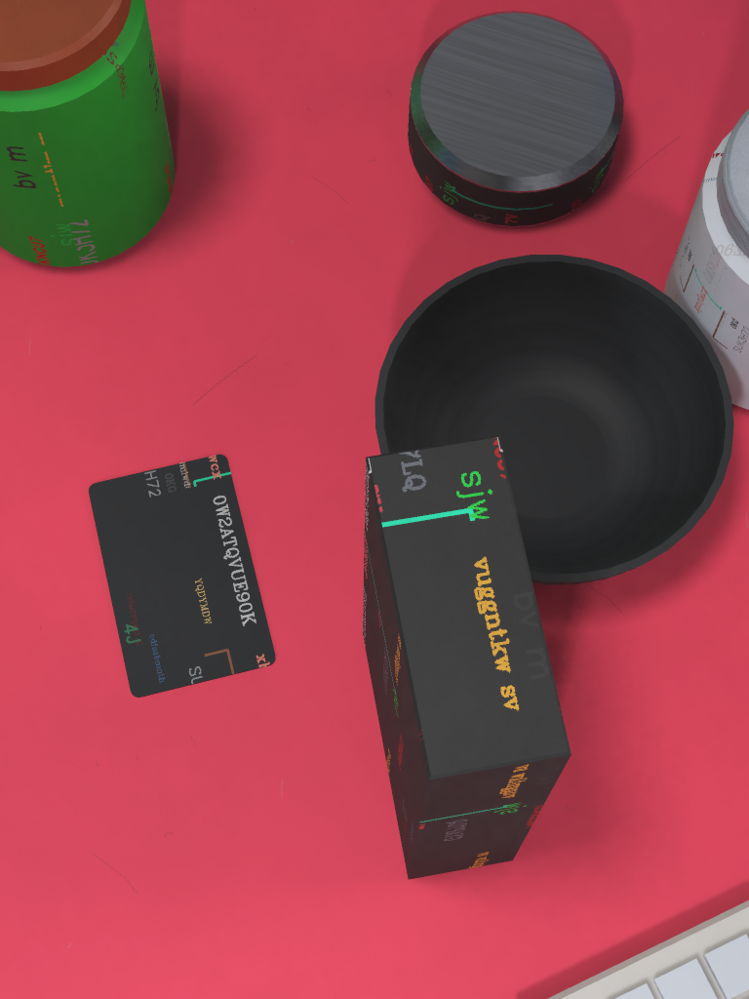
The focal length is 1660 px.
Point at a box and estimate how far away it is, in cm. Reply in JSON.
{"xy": [456, 657], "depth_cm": 43.3}
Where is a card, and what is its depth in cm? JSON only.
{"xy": [180, 576], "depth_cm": 61.8}
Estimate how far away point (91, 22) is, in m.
0.550
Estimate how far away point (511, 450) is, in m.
0.635
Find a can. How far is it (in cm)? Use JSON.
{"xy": [514, 118], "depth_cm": 65.2}
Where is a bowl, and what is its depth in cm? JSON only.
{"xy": [568, 406], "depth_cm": 64.2}
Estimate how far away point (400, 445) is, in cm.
61.1
